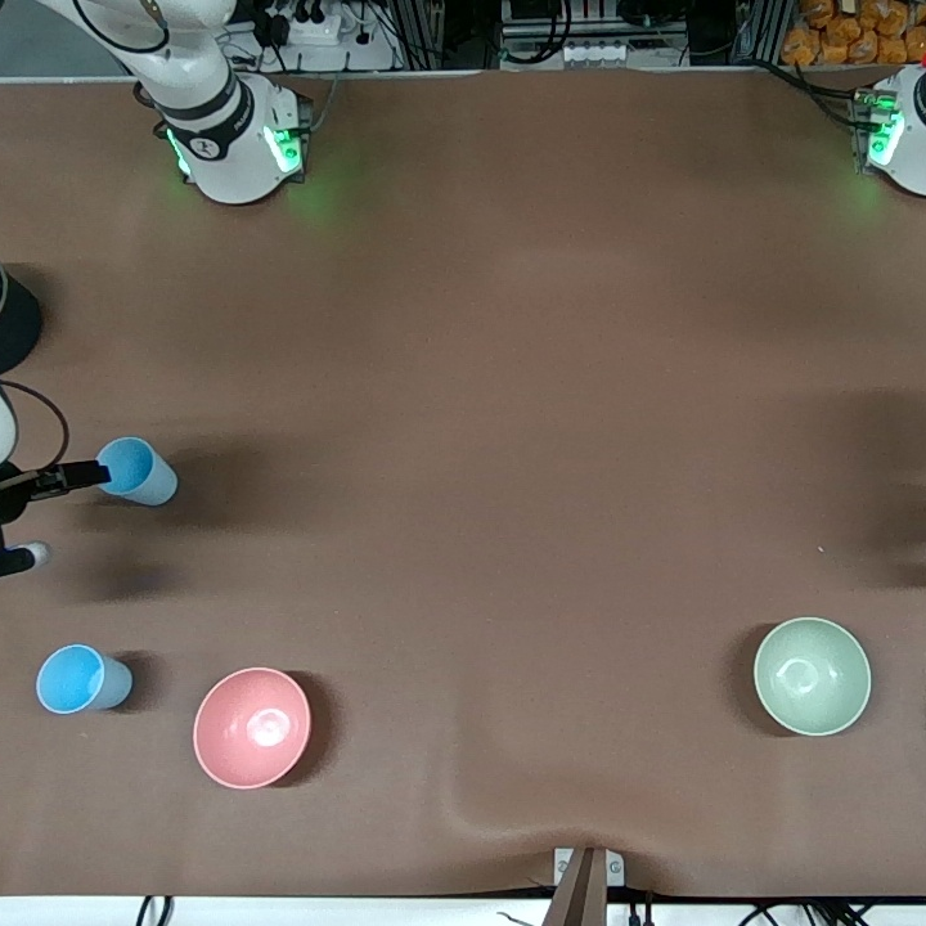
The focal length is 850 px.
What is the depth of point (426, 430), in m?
1.152
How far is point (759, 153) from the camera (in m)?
1.289
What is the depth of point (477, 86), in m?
1.332
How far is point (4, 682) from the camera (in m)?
1.044
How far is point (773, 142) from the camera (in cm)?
130.0
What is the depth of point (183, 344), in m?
1.202
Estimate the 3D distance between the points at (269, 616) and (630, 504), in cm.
47.9
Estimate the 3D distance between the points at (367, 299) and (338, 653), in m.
0.503
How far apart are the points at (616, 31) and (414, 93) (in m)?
1.010
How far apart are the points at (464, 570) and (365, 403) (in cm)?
27.7
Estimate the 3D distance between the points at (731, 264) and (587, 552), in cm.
47.4
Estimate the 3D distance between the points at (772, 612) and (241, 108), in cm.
97.7
